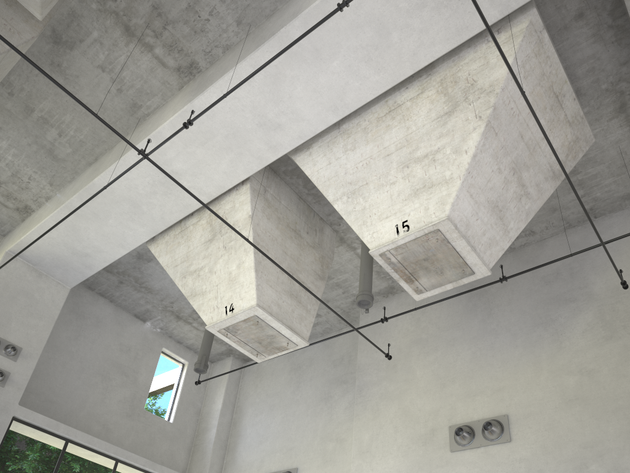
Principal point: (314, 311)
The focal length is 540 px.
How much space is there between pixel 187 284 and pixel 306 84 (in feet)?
12.3

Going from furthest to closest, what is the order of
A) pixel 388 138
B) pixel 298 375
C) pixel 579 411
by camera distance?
pixel 298 375, pixel 579 411, pixel 388 138

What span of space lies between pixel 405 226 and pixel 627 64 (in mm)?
3876

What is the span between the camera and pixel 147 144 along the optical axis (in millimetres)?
6705

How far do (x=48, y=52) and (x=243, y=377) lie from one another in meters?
8.88

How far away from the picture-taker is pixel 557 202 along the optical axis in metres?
9.25

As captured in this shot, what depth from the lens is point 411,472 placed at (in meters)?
9.24

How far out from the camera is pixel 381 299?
39.1ft

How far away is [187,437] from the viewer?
13.6m

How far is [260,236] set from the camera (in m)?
8.39

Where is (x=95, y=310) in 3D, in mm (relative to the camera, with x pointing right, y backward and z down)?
(-5118, -12610, -24)

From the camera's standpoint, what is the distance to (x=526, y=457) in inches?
319

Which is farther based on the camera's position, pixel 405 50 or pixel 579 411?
pixel 579 411

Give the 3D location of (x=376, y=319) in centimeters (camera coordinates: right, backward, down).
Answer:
(133, -1172, 18)

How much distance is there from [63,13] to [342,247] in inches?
232

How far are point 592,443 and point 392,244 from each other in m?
4.11

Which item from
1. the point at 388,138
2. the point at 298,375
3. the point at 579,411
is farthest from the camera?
the point at 298,375

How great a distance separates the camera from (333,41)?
21.7ft

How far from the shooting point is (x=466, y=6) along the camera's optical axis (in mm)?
6135

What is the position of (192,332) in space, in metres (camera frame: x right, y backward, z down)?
(-3.11, -13.77, 0.52)

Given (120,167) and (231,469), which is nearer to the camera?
(120,167)

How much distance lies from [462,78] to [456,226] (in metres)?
1.87

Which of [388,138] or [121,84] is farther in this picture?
[121,84]
